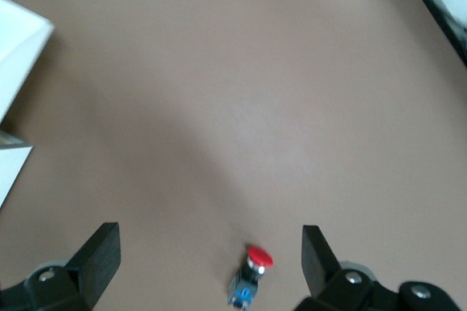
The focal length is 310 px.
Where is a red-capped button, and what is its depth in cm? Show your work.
Position in the image: (258, 255)
Opposite edges: (247, 251), (273, 263)
Apparent size = sqrt((273 - 247)^2 + (263 - 251)^2) = 29 px
Real size: about 3.8 cm
Distance = focal length * real size / apparent size = 310 * 3.8 / 29 = 40.6 cm
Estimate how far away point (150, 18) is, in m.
0.452
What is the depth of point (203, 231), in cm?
44.8
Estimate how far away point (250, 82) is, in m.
0.456
